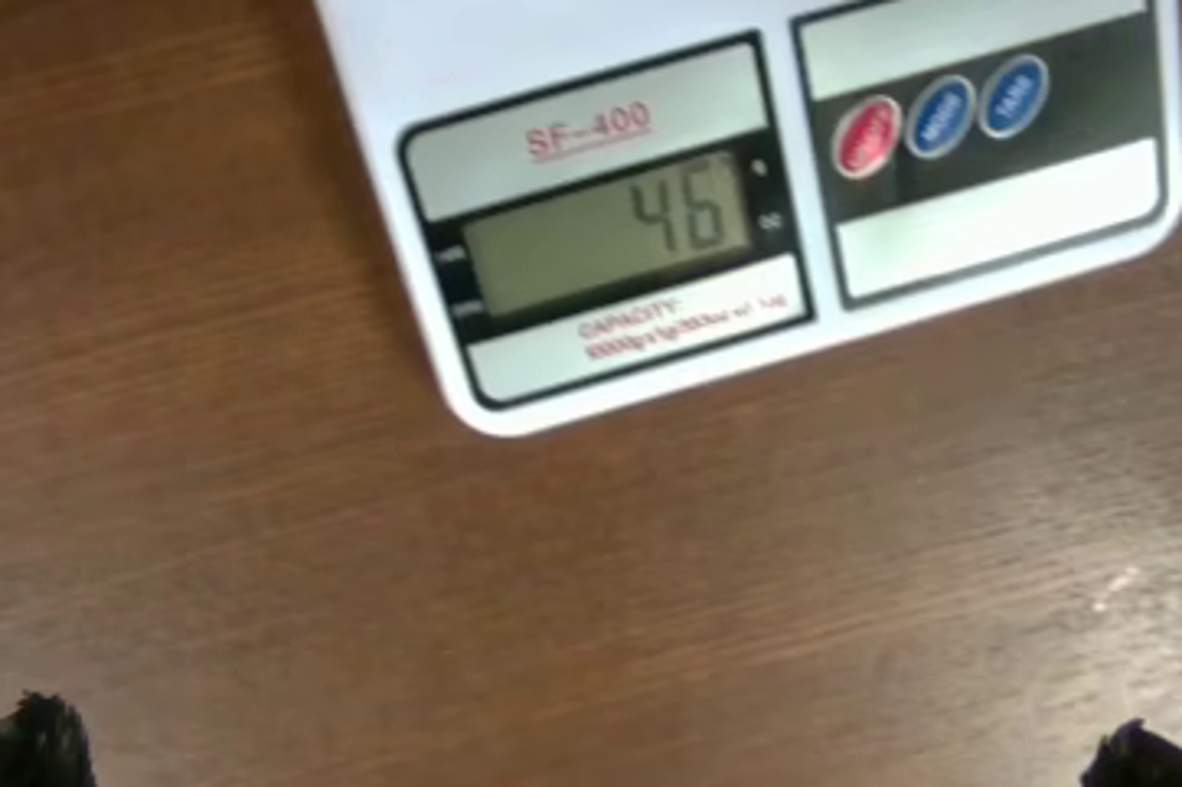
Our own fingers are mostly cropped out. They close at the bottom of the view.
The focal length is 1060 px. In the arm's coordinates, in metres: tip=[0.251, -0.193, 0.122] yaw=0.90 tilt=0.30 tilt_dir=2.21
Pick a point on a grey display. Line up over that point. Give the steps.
Grey display: pixel (657, 220)
Spot straight below the gripper: (552, 459)
Gap right in the image ~ 0.019 m
Gap up in the image ~ 0.050 m
Image right, in the arm's axes = (cos(yaw), sin(yaw)) = (cos(0.90), sin(0.90)) = (0.622, 0.783)
Image up, in the arm's axes = (-sin(yaw), cos(yaw)) = (-0.783, 0.622)
Move = gap right * image right + gap up * image up = 0.019 * (0.622, 0.783) + 0.050 * (-0.783, 0.622) = (-0.027, 0.046) m
Target = tip + move = (0.251, -0.193) + (-0.027, 0.046) = (0.224, -0.147) m
Length of the move = sqrt((-0.027)**2 + 0.046**2) = 0.053 m
Lined up before moving (within 0.02 m)? 0.053 >= 0.02, so no
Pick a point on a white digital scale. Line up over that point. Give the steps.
White digital scale: pixel (759, 60)
Spot straight below the gripper: (552, 459)
Gap right in the image ~ 0.036 m
Gap up in the image ~ 0.078 m
Image right, in the arm's axes = (cos(yaw), sin(yaw)) = (cos(0.90), sin(0.90)) = (0.622, 0.783)
Image up, in the arm's axes = (-sin(yaw), cos(yaw)) = (-0.783, 0.622)
Move = gap right * image right + gap up * image up = 0.036 * (0.622, 0.783) + 0.078 * (-0.783, 0.622) = (-0.039, 0.077) m
Target = tip + move = (0.251, -0.193) + (-0.039, 0.077) = (0.212, -0.116) m
Length of the move = sqrt((-0.039)**2 + 0.077**2) = 0.086 m
Lined up before moving (within 0.02 m)? 0.086 >= 0.02, so no
